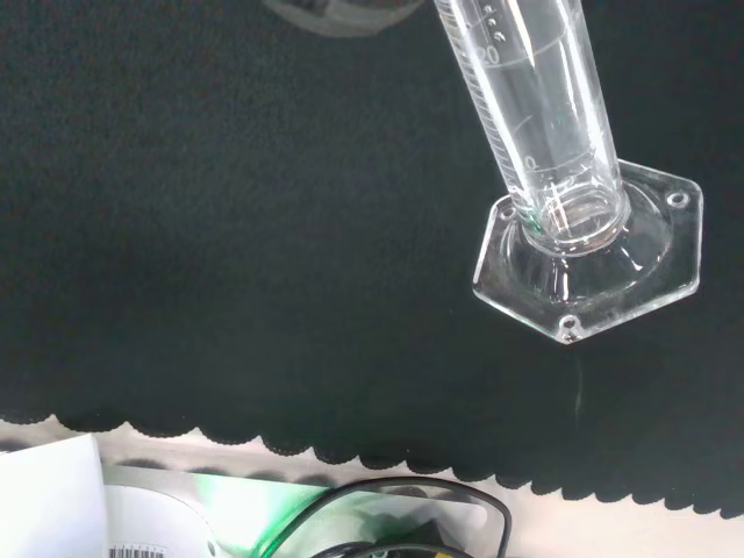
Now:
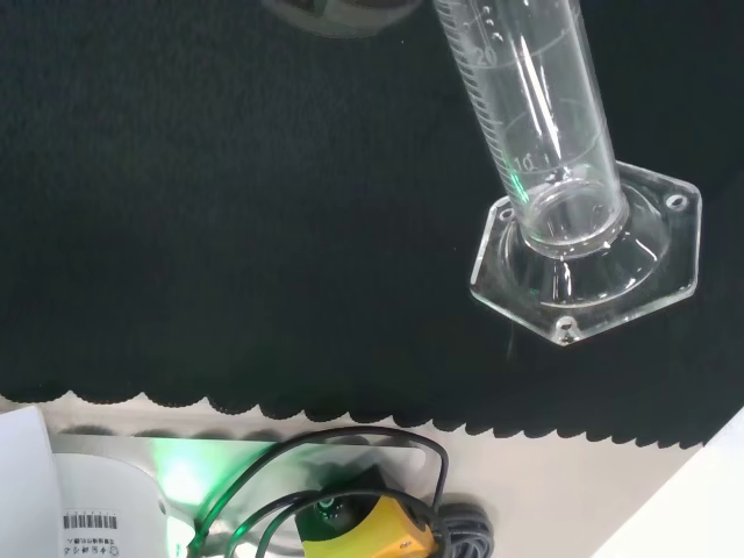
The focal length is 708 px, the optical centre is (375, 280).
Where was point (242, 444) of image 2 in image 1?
[295, 488]
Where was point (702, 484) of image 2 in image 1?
out of view
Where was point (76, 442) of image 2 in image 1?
[129, 474]
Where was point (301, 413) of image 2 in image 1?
[356, 458]
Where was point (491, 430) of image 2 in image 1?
[558, 490]
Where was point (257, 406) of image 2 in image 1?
[311, 448]
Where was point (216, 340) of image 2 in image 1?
[271, 376]
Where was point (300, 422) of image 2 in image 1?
[354, 468]
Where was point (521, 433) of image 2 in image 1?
[591, 495]
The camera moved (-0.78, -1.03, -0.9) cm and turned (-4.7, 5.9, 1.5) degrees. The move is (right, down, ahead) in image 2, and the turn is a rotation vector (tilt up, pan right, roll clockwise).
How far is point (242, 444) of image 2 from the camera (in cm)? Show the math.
Match in image 1: (295, 488)
Lens distortion: small
With the camera's turn undone = (295, 488) rotated by (4.7, -5.9, -1.5) degrees = (227, 432)
Shift in x = 227 - 242 = -15 px
Pixels from centre = 227 - 375 = -148 px
Depth = (focal length * move right - pixels from centre * move ahead) / shift = (708 * (-0.78) - (-148) * (-0.9)) / (-15) = (-552.24 - 133.2) / (-15) = -685.44 / (-15) = 45.7 cm
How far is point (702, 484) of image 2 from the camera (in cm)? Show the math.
Match in image 1: out of view, so can't triangulate
Depth ≈ 72.1 cm
